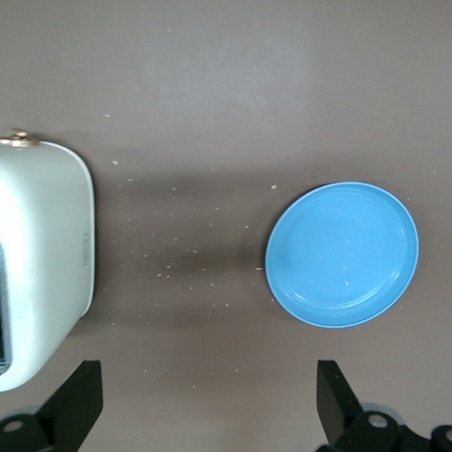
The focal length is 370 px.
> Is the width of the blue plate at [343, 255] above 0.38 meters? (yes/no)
No.
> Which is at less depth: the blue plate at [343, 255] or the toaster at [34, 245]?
The toaster.
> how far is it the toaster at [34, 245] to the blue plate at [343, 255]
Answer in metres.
Roughly 0.361 meters.
